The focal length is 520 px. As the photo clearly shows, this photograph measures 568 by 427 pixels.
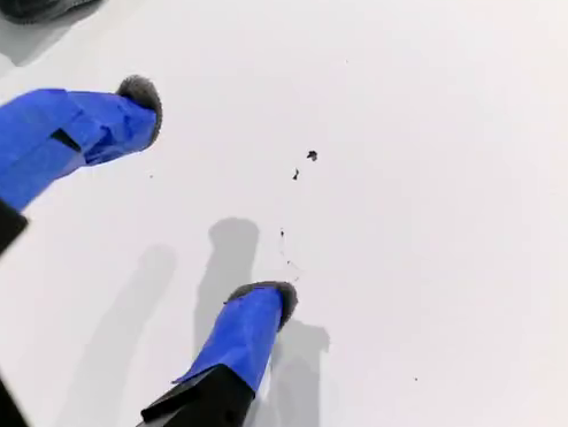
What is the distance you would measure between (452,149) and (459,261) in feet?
0.110

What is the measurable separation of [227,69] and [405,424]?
13.2 centimetres

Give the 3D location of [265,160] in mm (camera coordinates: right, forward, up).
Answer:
(-6, 174, 18)

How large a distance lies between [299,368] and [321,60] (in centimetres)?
10.0

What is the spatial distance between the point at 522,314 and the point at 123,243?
13.3cm

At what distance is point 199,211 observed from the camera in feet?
0.588

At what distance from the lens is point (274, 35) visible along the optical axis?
0.609 ft

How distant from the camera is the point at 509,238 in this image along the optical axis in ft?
0.448

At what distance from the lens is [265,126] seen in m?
0.178

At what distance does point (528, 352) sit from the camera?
12.7cm

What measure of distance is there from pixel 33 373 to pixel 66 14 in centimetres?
15.3

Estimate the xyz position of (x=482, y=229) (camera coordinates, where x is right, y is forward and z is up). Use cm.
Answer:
(5.4, 14.0, -0.4)

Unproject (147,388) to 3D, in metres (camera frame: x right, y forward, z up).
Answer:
(-0.043, 0.167, -0.056)

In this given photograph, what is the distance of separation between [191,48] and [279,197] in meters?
0.073

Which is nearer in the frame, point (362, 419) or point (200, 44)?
point (362, 419)

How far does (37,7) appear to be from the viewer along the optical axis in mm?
239

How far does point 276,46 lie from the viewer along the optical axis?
18.4 centimetres

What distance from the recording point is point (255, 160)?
17.5 cm

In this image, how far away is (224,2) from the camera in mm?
198

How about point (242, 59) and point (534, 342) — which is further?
point (242, 59)
